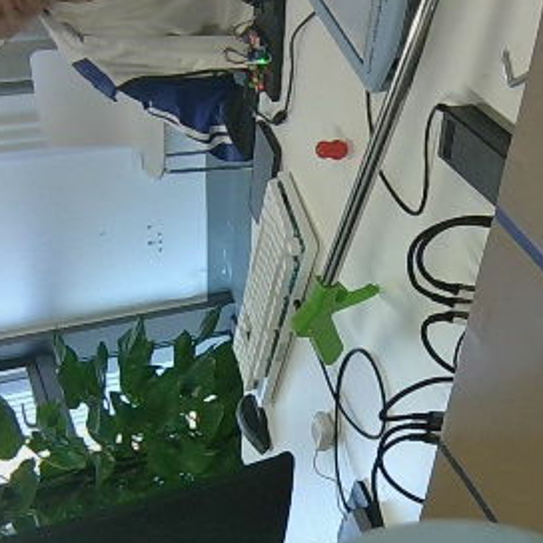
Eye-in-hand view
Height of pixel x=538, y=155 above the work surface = 0 millimeters.
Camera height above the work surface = 359 millimeters.
